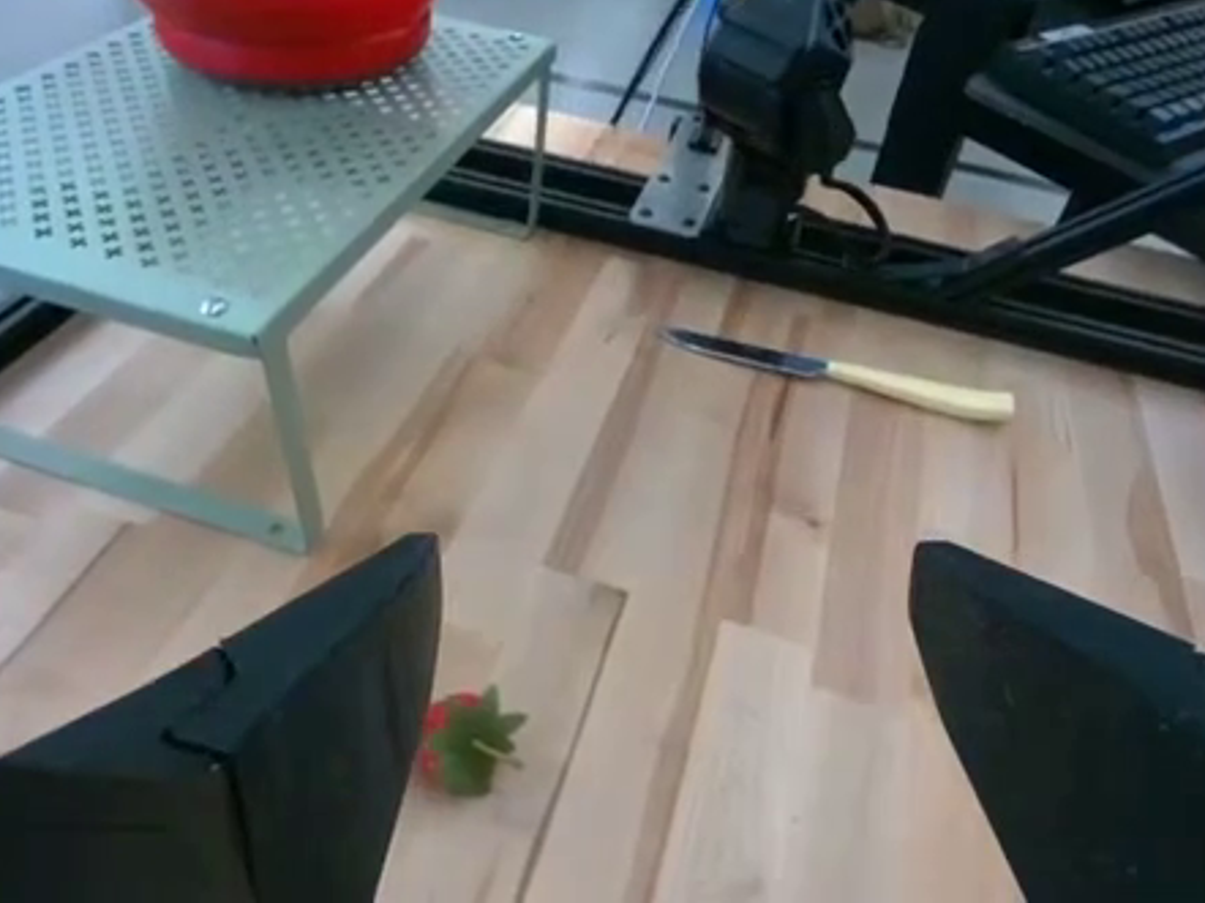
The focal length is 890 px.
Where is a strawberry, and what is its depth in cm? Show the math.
Position in the image: (462, 737)
Opposite edges: (458, 794), (481, 693)
Size in the image = √((481 − 458)² + (794 − 693)²) = 104 px
Physical size ≈ 3.7 cm
Distance from the camera = focal length × physical size ÷ size in the image = 890 × 3.7 ÷ 104 = 31.7 cm
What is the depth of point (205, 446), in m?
0.447
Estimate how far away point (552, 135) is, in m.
0.716
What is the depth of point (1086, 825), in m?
0.075
